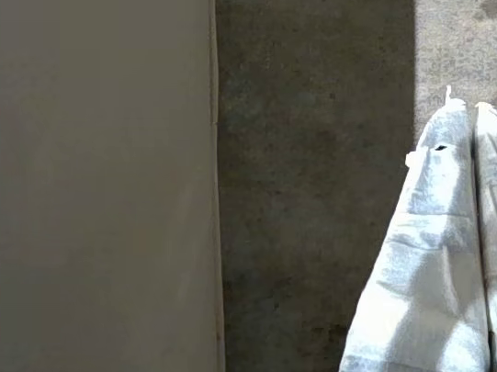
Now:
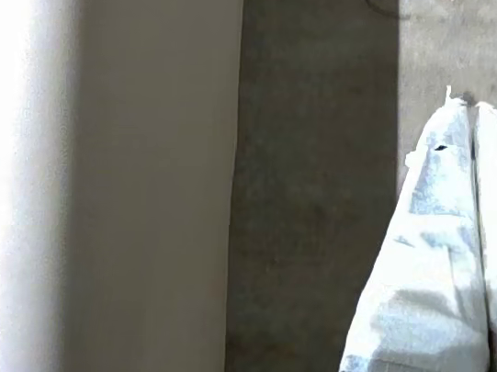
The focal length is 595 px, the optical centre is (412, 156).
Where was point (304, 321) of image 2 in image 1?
[316, 255]
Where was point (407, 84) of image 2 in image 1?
out of view
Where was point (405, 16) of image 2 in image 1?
out of view
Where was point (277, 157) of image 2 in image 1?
[277, 76]
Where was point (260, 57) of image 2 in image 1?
out of view
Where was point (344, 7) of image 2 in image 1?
out of view
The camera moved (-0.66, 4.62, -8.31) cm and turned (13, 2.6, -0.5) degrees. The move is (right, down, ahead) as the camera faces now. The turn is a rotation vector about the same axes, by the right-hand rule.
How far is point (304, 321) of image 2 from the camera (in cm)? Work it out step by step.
Match in image 1: (316, 255)
Lens distortion: small
Without the rotation = (316, 255) rotated by (-13, -2.6, 0.5) degrees = (279, 402)
Shift in y = 402 - 321 = 81 px
Pixels from centre = 402 - 156 = 246 px
Depth = (focal length * move down - pixels from centre * move ahead) / shift = (595 * 4.62 - 246 * (-8.31)) / 81 = (2748.9 - (-2044.26)) / 81 = 4793.16 / 81 = 59.2 cm
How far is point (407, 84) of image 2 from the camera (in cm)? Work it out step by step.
Match in image 1: out of view, so can't triangulate
Depth by eye ≈ 62.0 cm
